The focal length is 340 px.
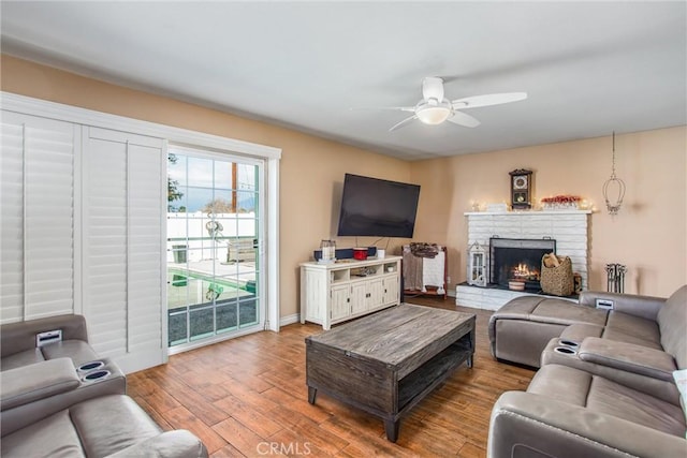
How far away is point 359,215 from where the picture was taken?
472 cm

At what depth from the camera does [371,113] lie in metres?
3.58

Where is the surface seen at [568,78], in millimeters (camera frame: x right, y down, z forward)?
(1804, -1206, 2705)

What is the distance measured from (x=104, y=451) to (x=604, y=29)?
3234mm

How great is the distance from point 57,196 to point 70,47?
3.40ft

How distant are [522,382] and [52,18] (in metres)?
4.00

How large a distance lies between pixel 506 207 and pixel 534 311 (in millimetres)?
2554

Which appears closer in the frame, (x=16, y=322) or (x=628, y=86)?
(x=16, y=322)

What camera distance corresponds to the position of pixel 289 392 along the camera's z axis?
2514 millimetres

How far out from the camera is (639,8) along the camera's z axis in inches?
71.5

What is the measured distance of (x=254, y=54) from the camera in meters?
2.33

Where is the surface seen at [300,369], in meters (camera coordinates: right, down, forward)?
(-0.37, 1.21, 2.90)

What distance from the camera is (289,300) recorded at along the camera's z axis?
13.7 ft

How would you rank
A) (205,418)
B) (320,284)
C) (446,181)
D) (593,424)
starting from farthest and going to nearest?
(446,181) > (320,284) > (205,418) > (593,424)

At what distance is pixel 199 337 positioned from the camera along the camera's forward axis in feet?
11.4

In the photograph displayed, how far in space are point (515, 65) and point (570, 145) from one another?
9.75 feet

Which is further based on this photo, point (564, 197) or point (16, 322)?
point (564, 197)

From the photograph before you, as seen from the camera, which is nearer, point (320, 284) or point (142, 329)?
point (142, 329)

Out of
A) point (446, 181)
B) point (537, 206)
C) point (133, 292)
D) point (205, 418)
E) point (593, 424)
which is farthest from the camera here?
point (446, 181)

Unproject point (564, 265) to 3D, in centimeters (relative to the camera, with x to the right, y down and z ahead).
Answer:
(285, 47, 436)

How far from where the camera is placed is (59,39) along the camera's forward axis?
2148mm

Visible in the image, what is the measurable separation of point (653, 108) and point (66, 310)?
5.59 metres

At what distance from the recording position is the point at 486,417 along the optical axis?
2188 mm
